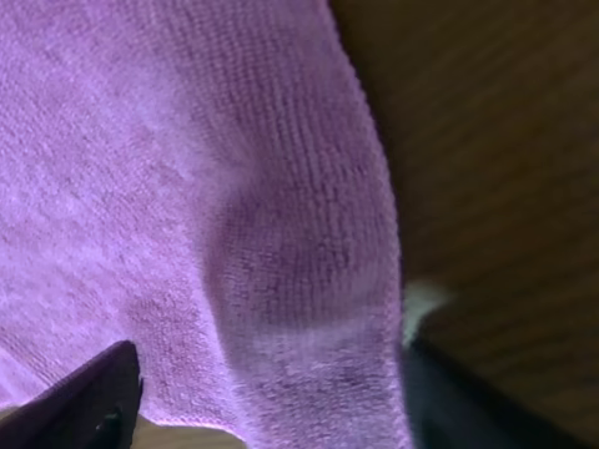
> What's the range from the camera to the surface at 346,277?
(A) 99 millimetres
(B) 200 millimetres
A
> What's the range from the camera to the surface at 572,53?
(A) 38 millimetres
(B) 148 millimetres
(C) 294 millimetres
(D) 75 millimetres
D
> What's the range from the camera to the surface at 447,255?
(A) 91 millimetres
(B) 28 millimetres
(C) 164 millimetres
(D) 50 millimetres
A
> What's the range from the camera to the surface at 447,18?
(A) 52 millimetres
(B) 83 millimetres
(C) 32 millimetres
B
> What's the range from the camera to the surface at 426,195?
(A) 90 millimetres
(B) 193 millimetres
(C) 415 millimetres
A
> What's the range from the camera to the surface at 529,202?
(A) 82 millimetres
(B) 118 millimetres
A
